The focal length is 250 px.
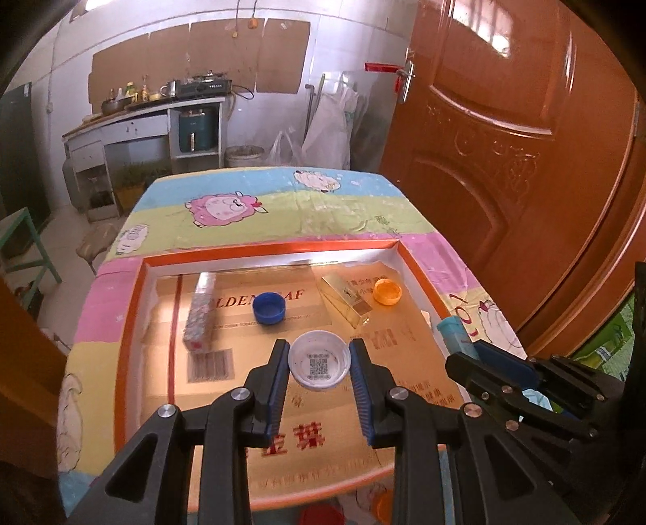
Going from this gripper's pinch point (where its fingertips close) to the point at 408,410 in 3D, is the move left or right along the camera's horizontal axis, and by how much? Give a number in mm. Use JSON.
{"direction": "right", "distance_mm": 29}

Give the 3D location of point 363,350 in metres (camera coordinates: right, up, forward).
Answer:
(0.020, -0.031, 0.109)

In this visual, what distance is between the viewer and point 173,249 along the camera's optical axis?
0.900 ft

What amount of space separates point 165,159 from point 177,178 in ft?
4.58

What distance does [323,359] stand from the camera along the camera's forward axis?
0.387ft

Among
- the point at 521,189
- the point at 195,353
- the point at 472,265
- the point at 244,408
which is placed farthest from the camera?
the point at 472,265

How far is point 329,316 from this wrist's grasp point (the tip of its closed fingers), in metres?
0.11

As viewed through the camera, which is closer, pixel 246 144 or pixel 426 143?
pixel 426 143

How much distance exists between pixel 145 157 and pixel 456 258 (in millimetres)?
1967

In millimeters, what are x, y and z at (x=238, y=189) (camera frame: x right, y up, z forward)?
(-146, 166, 402)

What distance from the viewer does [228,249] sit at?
23.9 centimetres

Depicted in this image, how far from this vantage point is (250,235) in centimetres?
31.4

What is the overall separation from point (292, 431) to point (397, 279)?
0.20 m

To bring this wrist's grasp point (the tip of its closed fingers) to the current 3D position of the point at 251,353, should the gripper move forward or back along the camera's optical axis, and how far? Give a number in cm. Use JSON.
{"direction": "forward", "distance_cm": 6.7}

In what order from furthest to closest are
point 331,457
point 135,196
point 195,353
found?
1. point 135,196
2. point 195,353
3. point 331,457

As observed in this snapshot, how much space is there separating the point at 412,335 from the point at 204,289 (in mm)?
206

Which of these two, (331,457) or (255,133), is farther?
(255,133)

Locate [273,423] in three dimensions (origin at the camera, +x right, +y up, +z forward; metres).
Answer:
(-0.016, -0.047, 0.073)

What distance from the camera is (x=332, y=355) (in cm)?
12.0

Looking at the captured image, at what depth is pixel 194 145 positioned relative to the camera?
125.4cm

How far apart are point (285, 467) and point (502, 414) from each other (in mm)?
142

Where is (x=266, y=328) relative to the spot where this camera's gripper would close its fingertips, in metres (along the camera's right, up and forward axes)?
(-0.048, -0.007, 0.086)

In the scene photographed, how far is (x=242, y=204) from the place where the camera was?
0.37 metres

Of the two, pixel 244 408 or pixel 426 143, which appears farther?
pixel 426 143

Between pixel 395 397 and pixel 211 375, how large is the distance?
0.511 feet

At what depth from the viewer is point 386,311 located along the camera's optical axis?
0.823ft

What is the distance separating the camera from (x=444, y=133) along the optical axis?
593mm
